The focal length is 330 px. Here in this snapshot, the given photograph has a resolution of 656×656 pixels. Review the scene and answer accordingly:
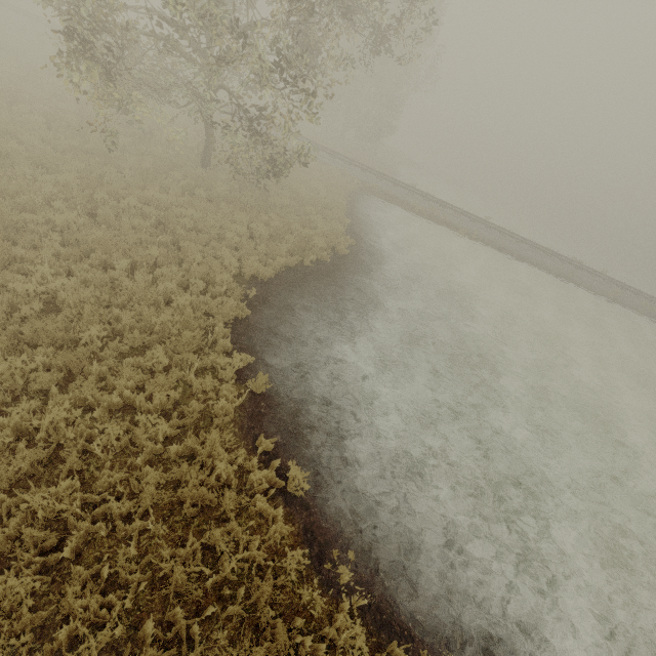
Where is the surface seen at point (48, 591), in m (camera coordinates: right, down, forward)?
(-3.34, 3.16, 3.93)

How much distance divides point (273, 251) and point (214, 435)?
7.67 metres

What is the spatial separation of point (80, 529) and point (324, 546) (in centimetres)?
350

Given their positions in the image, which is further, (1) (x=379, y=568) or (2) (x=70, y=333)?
(2) (x=70, y=333)

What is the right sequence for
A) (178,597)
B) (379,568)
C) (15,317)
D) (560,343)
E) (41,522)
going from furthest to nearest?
(560,343) → (15,317) → (379,568) → (178,597) → (41,522)

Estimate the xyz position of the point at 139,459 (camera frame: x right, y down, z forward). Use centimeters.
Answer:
(-295, 207, 514)

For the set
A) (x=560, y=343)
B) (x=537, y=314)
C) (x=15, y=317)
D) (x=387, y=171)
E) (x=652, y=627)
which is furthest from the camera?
(x=387, y=171)

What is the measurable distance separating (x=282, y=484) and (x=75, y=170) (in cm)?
1218

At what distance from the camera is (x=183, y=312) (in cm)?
801

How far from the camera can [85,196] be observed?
9555 millimetres

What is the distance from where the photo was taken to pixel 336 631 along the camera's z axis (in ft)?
15.1

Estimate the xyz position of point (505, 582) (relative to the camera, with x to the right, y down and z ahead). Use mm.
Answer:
(3361, 4814, 6199)

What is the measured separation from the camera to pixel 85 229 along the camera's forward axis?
28.6ft

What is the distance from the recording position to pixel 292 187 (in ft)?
58.9

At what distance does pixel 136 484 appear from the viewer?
4.93 metres

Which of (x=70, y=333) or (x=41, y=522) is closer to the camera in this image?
(x=41, y=522)

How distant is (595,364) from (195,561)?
19236 mm

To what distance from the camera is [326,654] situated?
4.38 metres

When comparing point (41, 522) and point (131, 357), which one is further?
point (131, 357)

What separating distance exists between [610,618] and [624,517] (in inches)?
135

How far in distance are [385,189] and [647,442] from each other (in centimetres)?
2159

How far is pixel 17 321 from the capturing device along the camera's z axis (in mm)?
6254
